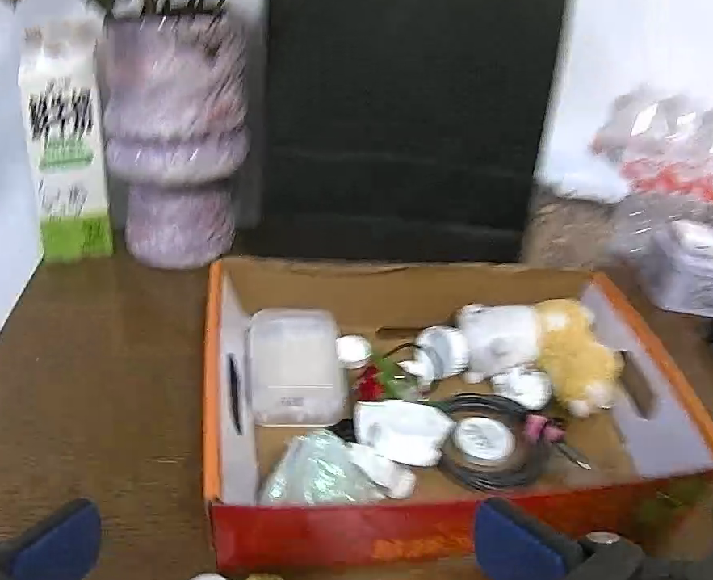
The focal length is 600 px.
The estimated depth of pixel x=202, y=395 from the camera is 0.42 m.
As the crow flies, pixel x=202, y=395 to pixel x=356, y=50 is 0.30 m.
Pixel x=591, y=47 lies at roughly 0.58 m from the camera.
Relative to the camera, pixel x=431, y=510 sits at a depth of 0.29 m.
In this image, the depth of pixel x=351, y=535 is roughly 0.29 m.
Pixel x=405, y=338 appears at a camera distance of 0.50 m.
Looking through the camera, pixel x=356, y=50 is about 0.47 m away.
